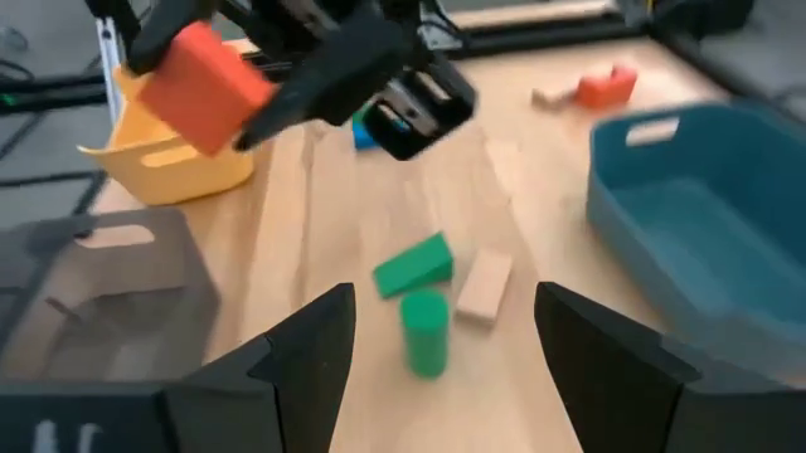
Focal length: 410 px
1. Let me know if the green cylinder @ (x=425, y=331) or the green wedge @ (x=413, y=264) is nearer to the fingertips.
The green cylinder
2. does the tan block @ (x=482, y=285) fall within 38 centimetres of gripper tips
Yes
